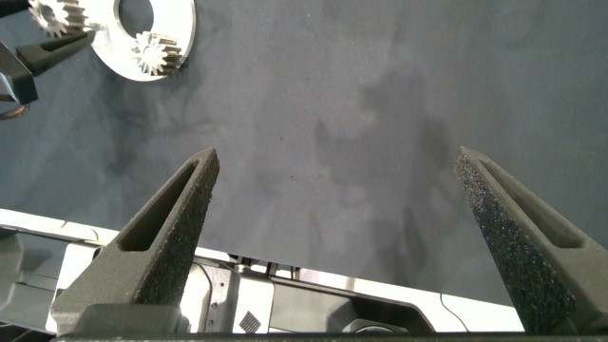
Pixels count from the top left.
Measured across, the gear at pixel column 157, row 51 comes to 4.7 centimeters.
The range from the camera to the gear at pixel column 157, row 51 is 29.9 centimeters.
